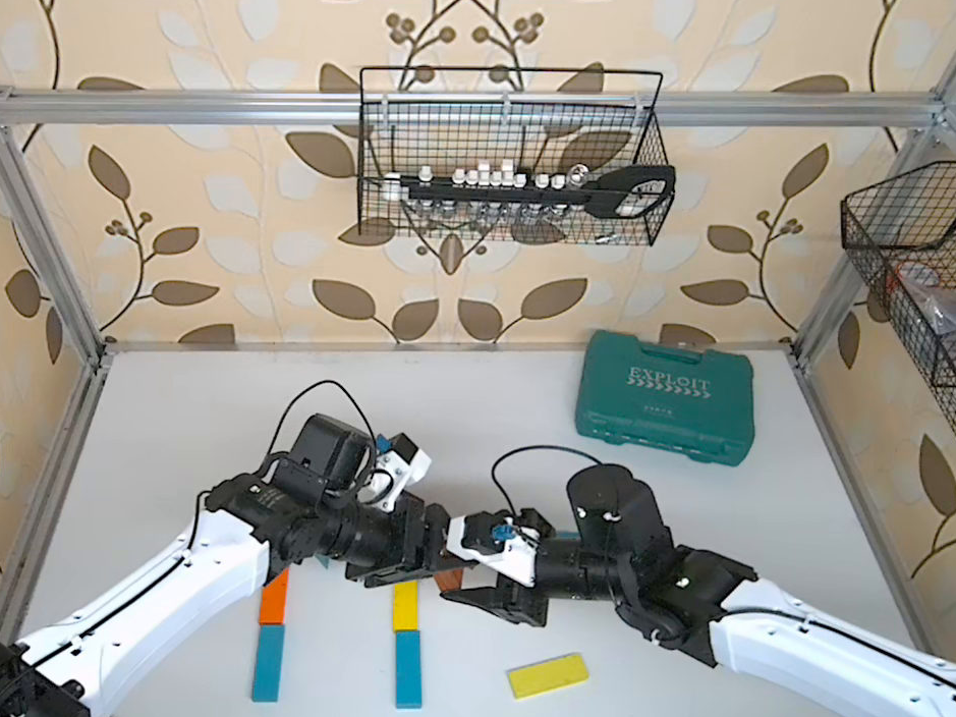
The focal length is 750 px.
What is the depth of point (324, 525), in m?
0.634
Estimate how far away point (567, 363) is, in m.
1.205
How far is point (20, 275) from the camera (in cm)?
107.4
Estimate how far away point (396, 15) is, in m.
0.867
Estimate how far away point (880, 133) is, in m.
0.977
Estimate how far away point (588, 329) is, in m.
1.219
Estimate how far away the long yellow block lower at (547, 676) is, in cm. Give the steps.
Physical size: about 9.6 cm
Opposite edges: (508, 686), (586, 665)
Size in pixels = sqrt((586 - 508)^2 + (686 - 665)^2) = 81 px
Depth = focal length * physical size / size in pixels = 750 * 9.6 / 81 = 88.9 cm
